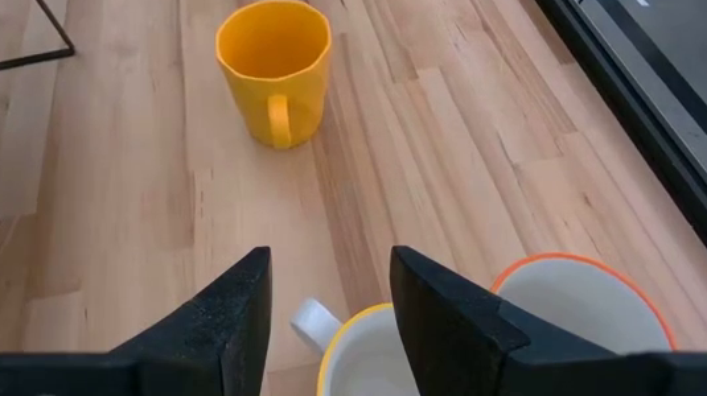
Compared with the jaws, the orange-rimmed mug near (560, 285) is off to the right.
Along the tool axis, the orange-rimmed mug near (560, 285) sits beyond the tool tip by 0.102m.
